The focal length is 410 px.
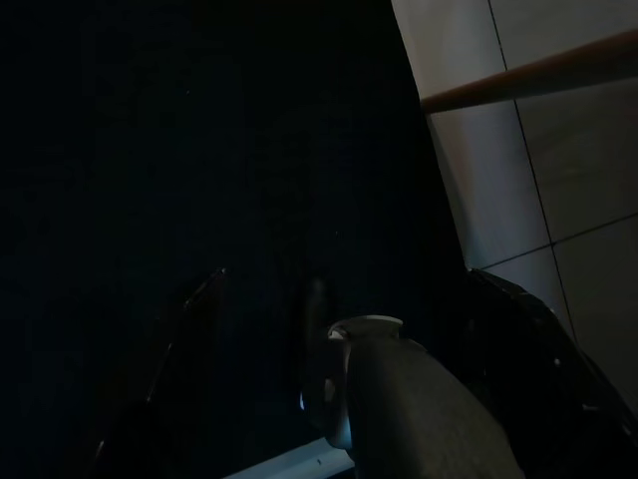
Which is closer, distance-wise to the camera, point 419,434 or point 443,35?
point 419,434

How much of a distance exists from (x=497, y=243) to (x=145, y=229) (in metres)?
0.589

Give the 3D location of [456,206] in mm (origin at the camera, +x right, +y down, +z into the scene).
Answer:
(230, -55, 698)

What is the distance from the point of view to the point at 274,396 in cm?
62.8

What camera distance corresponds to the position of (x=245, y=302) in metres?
0.625

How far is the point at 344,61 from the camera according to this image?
65.2 cm

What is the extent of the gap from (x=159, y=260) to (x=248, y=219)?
14.4 centimetres

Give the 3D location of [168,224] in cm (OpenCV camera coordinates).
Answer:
(-22.5, -2.1, 59.9)

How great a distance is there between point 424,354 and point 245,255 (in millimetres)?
429

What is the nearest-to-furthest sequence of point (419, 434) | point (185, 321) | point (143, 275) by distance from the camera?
point (185, 321), point (419, 434), point (143, 275)

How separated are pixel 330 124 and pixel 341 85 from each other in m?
0.066

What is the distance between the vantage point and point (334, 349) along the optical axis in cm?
29.9

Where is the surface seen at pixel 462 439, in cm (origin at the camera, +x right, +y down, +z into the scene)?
(5.8, 8.4, 16.8)

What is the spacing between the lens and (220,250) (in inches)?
24.26

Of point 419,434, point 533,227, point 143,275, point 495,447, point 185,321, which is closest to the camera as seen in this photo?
point 495,447

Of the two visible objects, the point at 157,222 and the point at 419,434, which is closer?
the point at 419,434

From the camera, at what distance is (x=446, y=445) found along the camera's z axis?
0.166 m

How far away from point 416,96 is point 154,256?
494 mm

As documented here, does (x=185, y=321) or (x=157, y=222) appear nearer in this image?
(x=185, y=321)

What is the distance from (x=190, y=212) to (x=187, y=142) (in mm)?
104

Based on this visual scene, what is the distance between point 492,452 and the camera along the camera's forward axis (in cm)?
6.4

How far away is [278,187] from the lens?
635 mm

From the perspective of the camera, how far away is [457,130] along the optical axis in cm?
69.6
